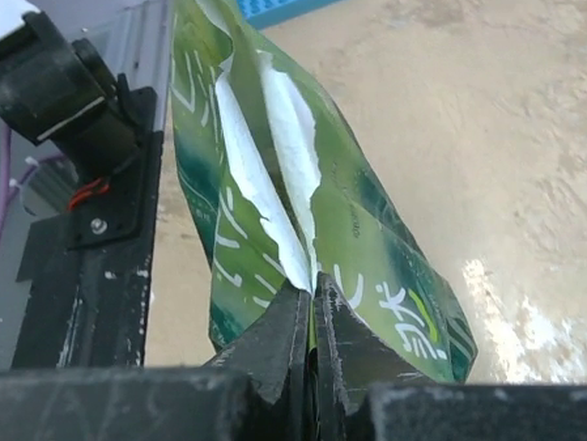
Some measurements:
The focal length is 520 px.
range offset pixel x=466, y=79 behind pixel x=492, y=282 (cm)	11.1
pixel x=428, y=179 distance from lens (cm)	39.4
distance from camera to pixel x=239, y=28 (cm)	14.0
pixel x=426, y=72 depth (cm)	46.2
